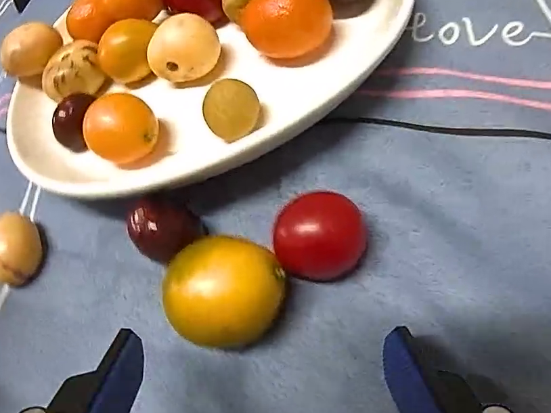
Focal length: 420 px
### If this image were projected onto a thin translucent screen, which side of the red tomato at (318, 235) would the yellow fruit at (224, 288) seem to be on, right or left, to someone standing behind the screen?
right

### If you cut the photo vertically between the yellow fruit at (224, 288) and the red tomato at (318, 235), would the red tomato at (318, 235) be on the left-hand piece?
no

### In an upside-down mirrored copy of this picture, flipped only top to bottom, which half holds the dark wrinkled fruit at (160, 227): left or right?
left

